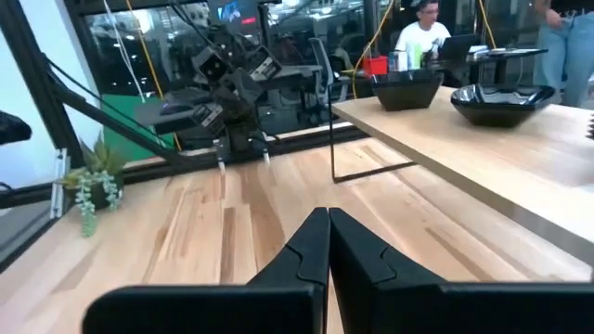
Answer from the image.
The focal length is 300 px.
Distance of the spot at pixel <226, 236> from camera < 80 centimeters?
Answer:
Yes.
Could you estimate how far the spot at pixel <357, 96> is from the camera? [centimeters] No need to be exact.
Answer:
Estimated at 277 centimeters.
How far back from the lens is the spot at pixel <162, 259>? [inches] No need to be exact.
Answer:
It's roughly 16 inches from the lens.
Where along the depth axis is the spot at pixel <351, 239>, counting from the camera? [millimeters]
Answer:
That's 77 millimeters.
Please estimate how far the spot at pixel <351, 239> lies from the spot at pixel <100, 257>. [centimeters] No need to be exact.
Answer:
Looks like 48 centimeters.
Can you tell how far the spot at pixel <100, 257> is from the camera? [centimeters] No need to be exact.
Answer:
It's roughly 43 centimeters from the lens.
